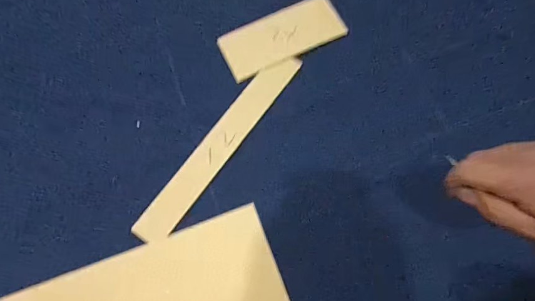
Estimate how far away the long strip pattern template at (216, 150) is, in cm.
54.9
